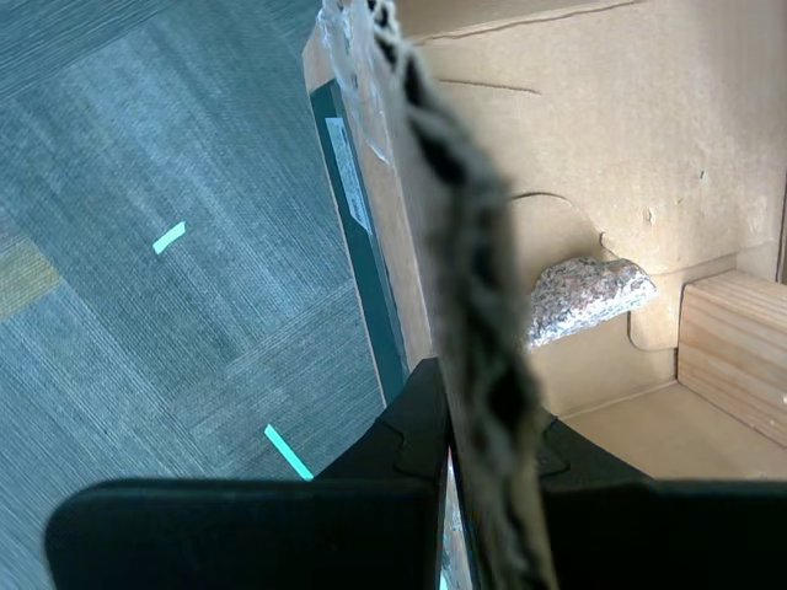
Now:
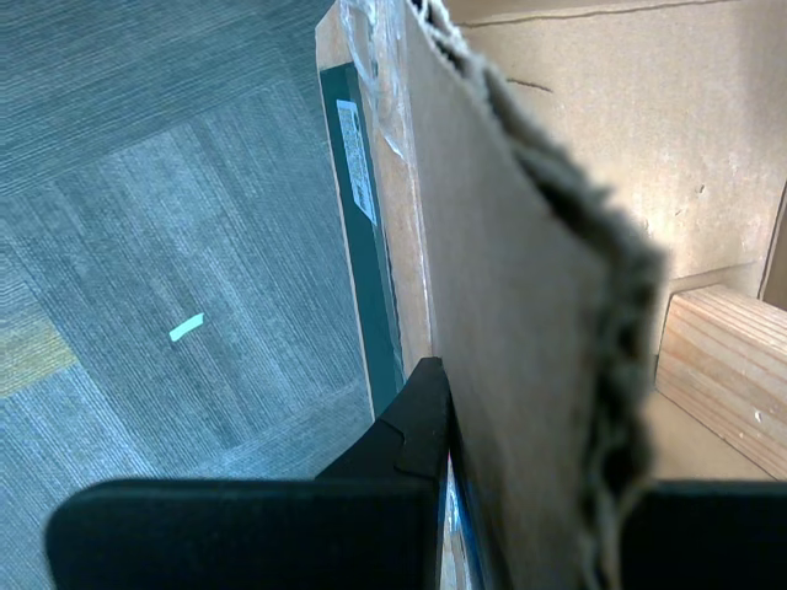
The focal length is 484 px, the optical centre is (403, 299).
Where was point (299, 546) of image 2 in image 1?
on the gripper
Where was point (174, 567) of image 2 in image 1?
on the gripper
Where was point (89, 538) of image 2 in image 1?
on the gripper
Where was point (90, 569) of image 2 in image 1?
on the gripper
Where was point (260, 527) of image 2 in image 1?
on the gripper
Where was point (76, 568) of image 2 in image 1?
on the gripper
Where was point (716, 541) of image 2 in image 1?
on the gripper
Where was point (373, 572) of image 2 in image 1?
on the gripper
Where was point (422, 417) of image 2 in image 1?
on the gripper
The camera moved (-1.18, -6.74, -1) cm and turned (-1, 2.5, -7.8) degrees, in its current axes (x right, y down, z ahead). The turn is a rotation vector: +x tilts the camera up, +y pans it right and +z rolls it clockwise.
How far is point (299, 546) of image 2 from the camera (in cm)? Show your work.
Match in image 1: it moves with the camera, so can't triangulate
Estimated depth ~ 3.5 cm
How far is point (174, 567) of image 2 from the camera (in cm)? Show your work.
Match in image 1: it moves with the camera, so can't triangulate
Estimated depth ~ 3.5 cm
